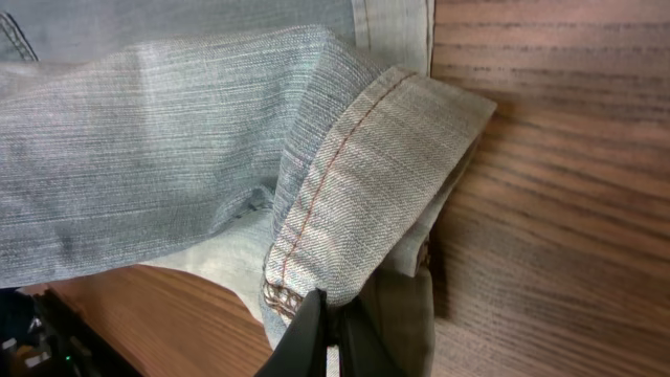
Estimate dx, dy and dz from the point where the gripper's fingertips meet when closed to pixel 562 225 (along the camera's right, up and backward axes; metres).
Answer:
(0.095, 0.019, -0.044)

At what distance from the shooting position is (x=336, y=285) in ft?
0.334

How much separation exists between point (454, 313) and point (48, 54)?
0.404 m

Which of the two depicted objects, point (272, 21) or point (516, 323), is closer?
point (516, 323)

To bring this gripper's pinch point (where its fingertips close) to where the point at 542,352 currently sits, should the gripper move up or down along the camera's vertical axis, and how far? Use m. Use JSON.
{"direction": "down", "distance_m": 0.041}

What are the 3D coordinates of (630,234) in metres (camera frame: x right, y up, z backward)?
(0.113, -0.018, -0.127)

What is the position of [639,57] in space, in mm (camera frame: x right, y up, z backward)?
(105, 45, -115)

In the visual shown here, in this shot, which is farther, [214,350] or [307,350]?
[214,350]

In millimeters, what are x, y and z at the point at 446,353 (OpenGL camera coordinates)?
(61, -89, -180)

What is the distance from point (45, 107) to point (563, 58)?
0.794ft

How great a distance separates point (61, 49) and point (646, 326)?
44.1cm

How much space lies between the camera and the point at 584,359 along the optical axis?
145 millimetres

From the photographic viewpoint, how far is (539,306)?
15.0 cm

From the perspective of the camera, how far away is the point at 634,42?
0.115 meters

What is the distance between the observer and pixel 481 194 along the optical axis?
152 millimetres

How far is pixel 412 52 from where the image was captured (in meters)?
0.154

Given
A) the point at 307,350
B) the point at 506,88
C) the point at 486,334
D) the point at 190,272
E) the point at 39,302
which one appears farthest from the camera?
the point at 39,302

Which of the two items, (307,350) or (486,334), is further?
(486,334)

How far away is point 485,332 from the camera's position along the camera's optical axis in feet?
0.544

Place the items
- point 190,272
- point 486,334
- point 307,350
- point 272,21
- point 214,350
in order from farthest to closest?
point 214,350 > point 190,272 > point 272,21 > point 486,334 > point 307,350

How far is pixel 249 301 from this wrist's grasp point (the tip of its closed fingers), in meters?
0.169

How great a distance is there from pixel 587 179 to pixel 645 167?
1.7cm

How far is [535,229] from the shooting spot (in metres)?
0.144

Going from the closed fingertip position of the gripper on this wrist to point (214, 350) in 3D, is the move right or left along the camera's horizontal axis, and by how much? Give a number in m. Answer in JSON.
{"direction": "left", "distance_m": 0.105}

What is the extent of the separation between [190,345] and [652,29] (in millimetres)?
378

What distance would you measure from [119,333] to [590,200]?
0.482 meters

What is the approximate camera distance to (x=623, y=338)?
136 millimetres
